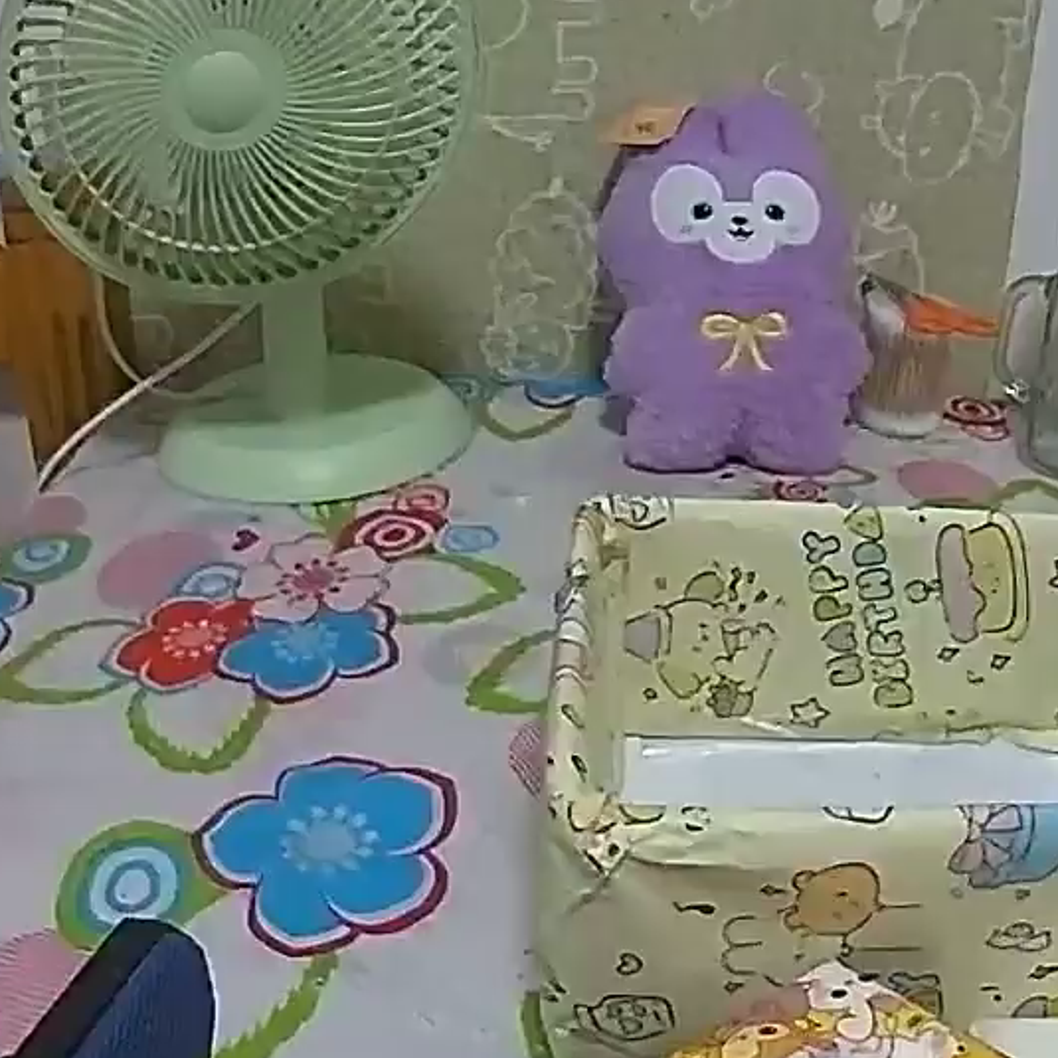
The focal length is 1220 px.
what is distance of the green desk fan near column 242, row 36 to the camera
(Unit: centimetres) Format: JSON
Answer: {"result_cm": 42.8}
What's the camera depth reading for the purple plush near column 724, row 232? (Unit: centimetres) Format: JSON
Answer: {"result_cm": 61.8}
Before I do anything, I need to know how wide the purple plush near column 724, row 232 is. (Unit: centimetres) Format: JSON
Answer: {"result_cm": 12.8}
